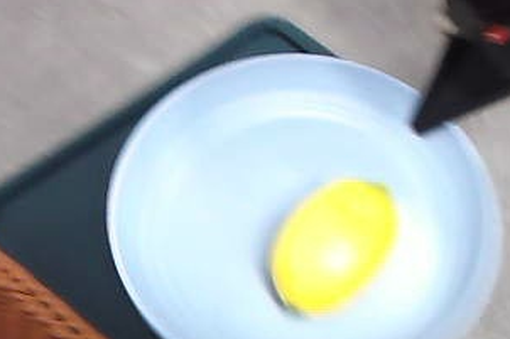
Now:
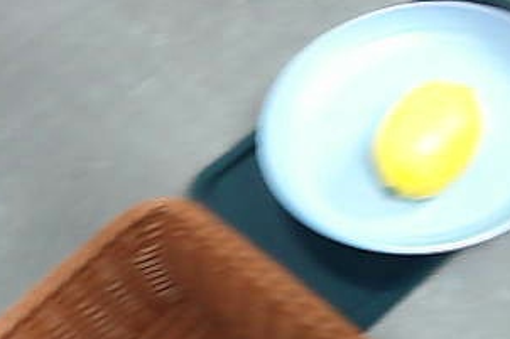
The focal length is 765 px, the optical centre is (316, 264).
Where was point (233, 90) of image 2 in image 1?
[33, 107]
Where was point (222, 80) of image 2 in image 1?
[20, 95]
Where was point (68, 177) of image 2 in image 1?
out of view
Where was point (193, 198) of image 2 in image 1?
out of view
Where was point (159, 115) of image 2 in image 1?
out of view
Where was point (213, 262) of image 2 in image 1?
out of view
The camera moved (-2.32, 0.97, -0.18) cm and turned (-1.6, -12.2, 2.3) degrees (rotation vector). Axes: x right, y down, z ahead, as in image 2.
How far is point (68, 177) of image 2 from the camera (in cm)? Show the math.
Match in image 1: out of view, so can't triangulate
Estimated depth ~ 54.9 cm
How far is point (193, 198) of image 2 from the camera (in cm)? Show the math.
Match in image 1: out of view, so can't triangulate
Estimated depth ~ 51.7 cm
